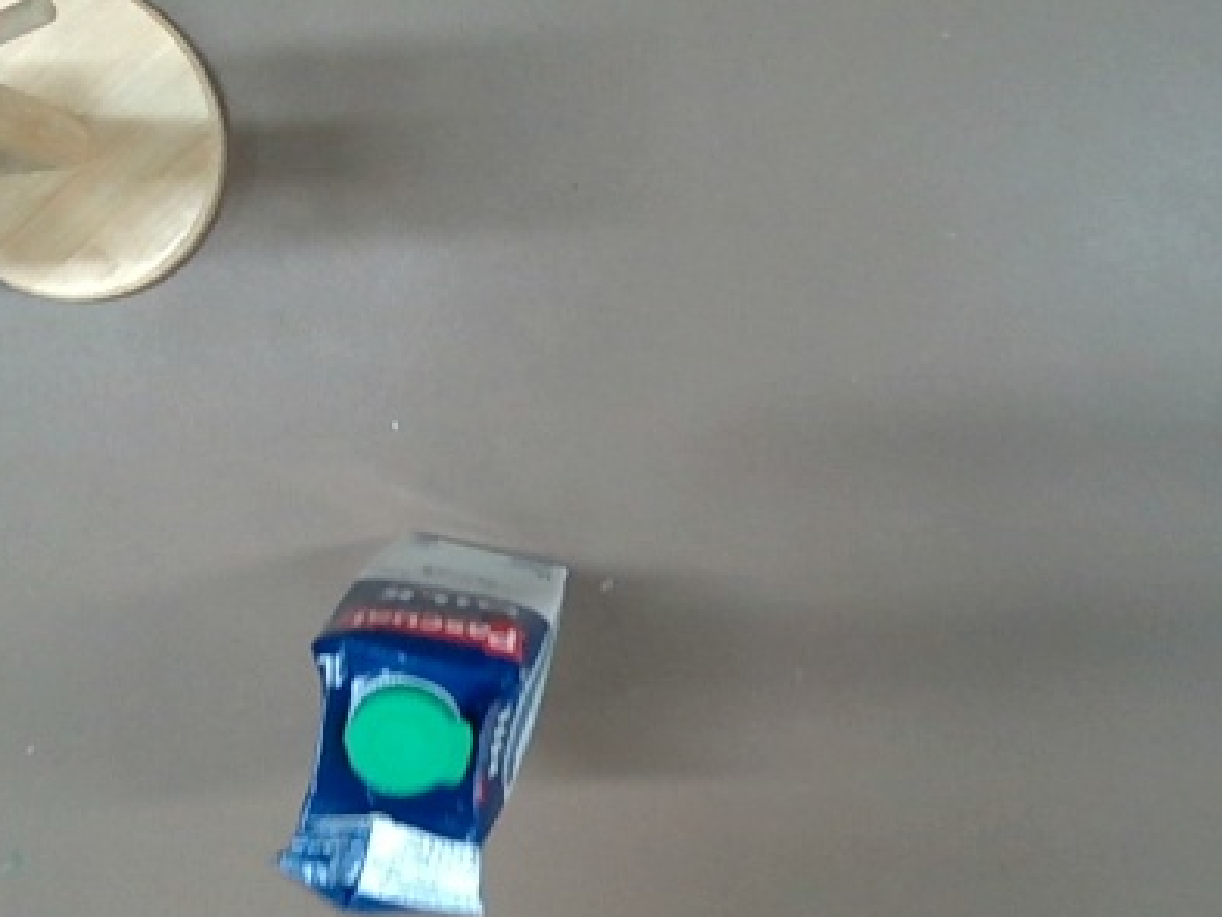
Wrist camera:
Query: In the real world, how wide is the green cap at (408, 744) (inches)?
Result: 1.3 in
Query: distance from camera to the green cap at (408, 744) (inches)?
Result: 13.6 in
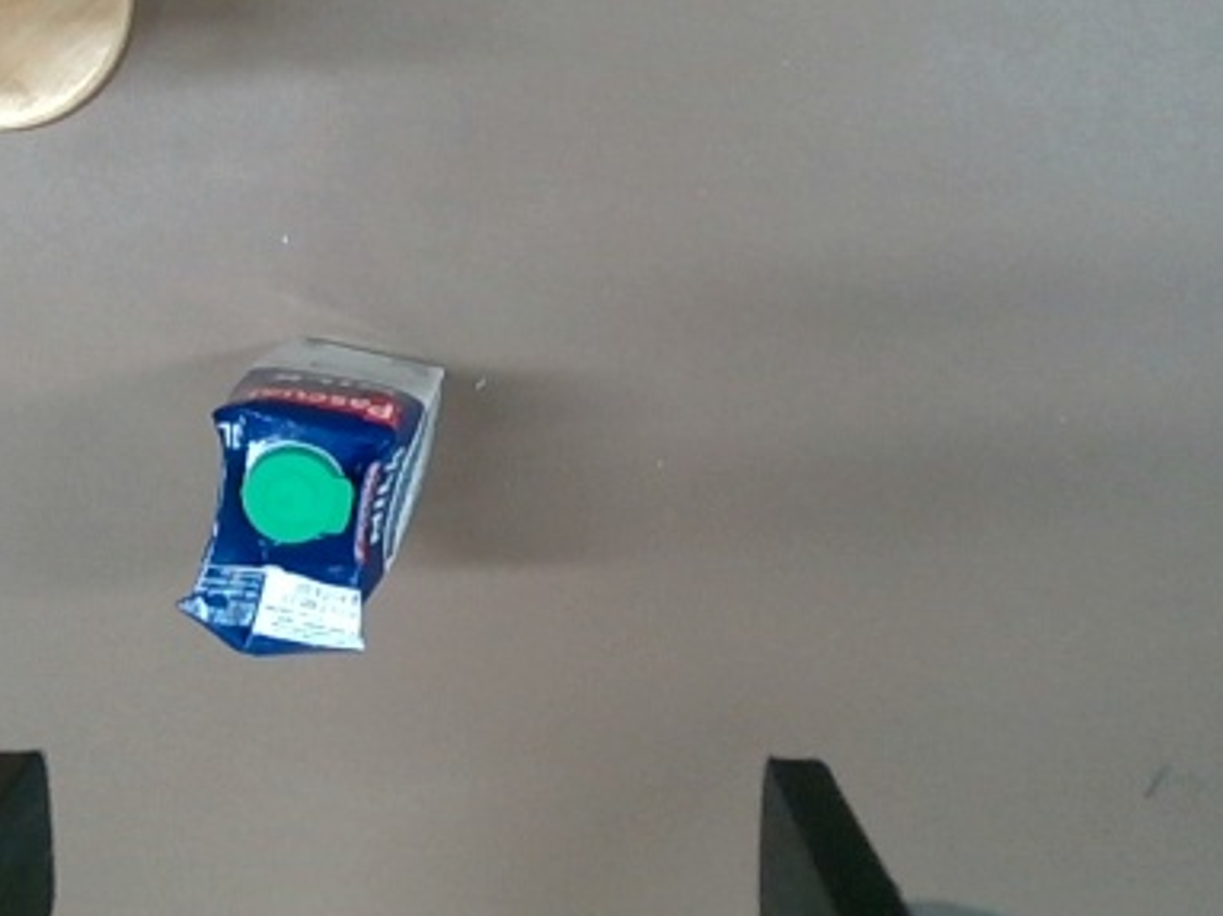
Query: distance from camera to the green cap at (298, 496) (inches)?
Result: 15.9 in
